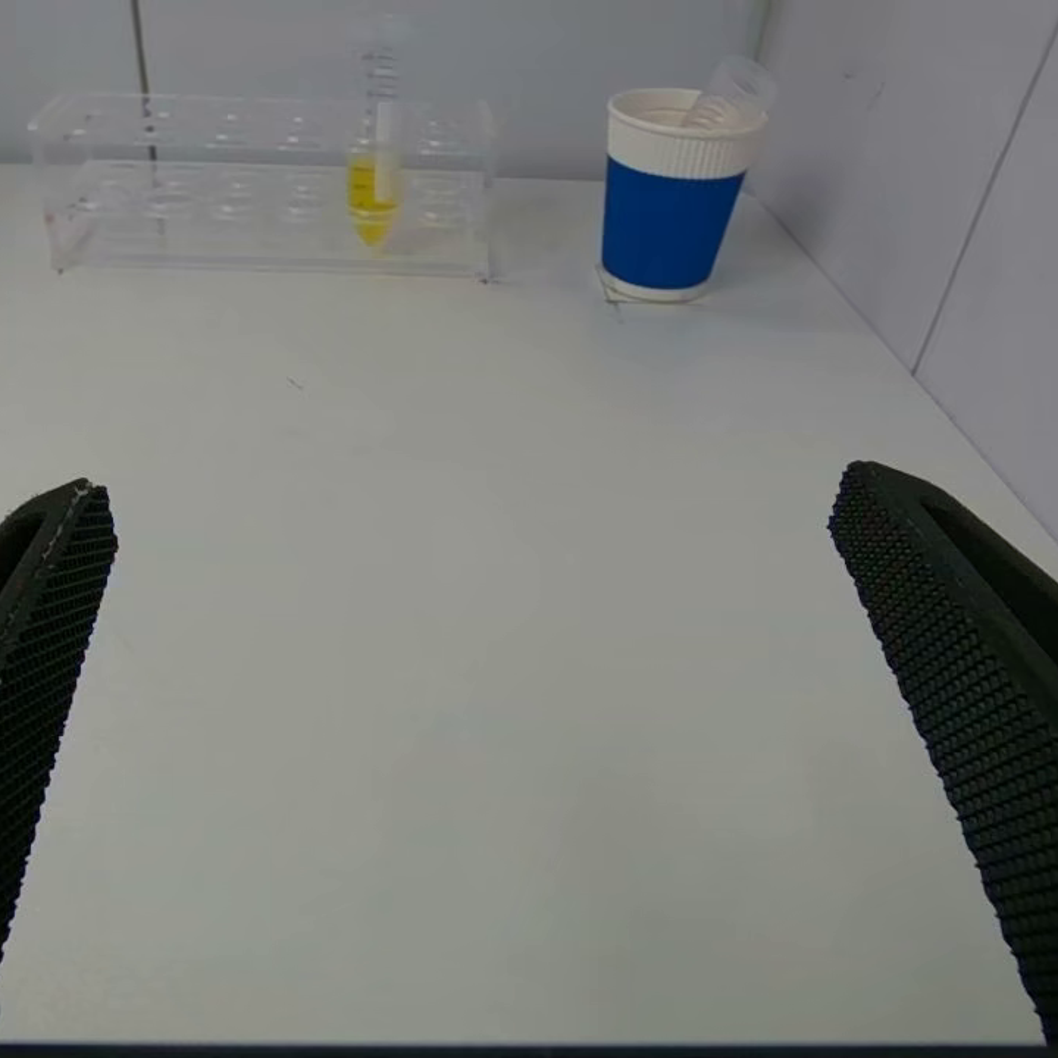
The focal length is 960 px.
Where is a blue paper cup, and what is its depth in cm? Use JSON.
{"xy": [676, 163], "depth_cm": 45.3}
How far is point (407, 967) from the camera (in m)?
0.22
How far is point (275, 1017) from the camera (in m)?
0.21
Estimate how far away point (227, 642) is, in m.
0.30
